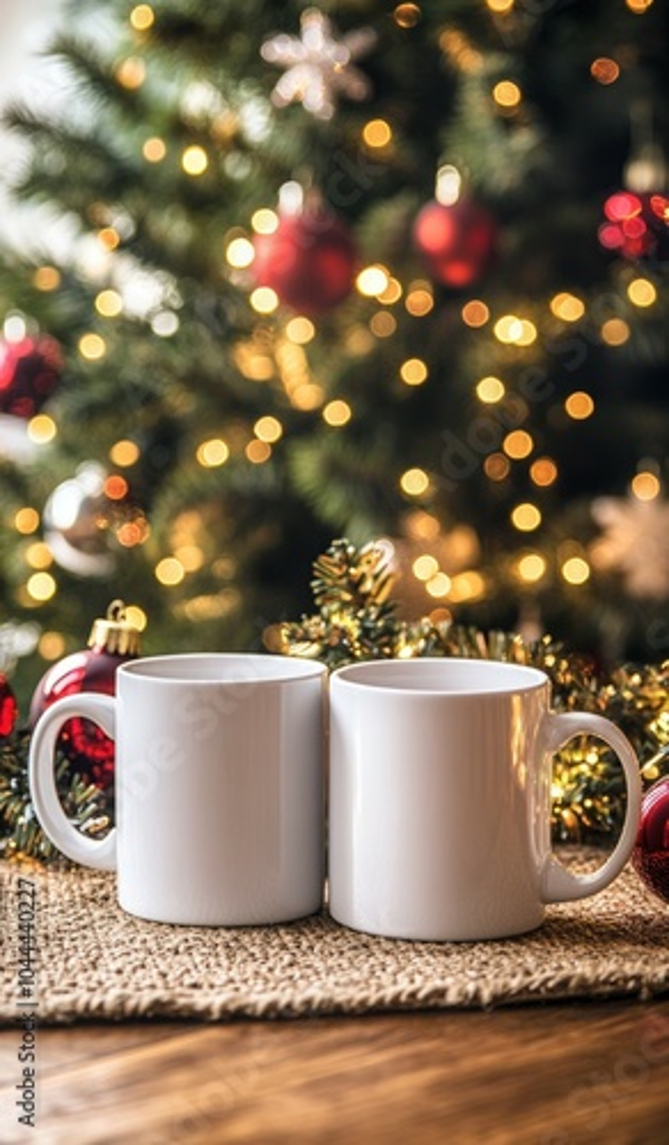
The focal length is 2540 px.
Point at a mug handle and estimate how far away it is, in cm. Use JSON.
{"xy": [633, 811], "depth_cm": 93.7}
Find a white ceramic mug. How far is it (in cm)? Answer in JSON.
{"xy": [452, 798], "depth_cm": 91.4}
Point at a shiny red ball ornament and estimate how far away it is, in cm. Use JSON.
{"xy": [90, 678], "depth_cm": 106.5}
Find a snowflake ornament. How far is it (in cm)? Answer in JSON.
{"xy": [319, 65], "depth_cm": 178.8}
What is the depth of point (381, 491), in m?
1.88
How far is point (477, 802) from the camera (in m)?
0.92
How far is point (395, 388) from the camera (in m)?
1.94
